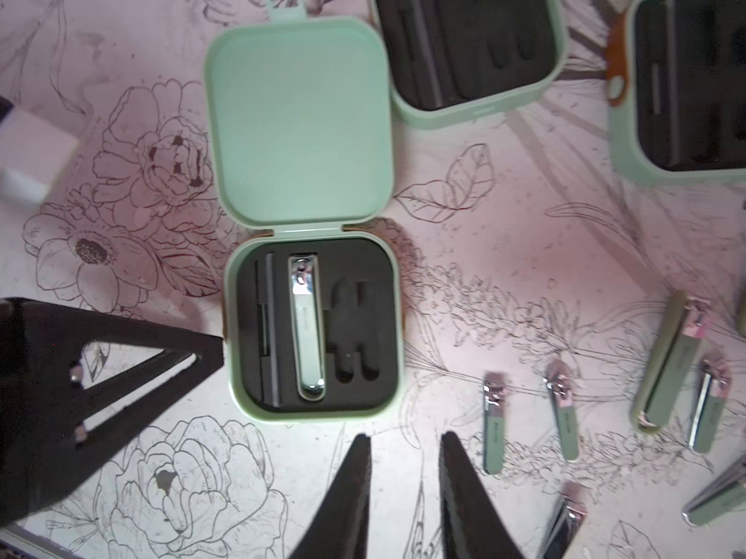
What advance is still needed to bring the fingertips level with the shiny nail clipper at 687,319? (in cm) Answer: roughly 9.4 centimeters
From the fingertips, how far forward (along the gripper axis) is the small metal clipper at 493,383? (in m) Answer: roughly 0.086 meters
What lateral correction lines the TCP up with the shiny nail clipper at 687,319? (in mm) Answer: 166 millimeters right
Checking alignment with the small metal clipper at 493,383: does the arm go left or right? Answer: right
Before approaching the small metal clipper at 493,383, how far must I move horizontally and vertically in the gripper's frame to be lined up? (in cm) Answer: 5.5 centimeters right / 5.8 centimeters down
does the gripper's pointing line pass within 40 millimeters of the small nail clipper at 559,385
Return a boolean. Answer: false
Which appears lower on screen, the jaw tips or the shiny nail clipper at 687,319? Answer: the jaw tips
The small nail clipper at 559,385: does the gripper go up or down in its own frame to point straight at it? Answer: down
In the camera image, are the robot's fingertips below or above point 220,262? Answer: below
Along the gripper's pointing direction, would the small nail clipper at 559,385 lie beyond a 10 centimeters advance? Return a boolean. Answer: false
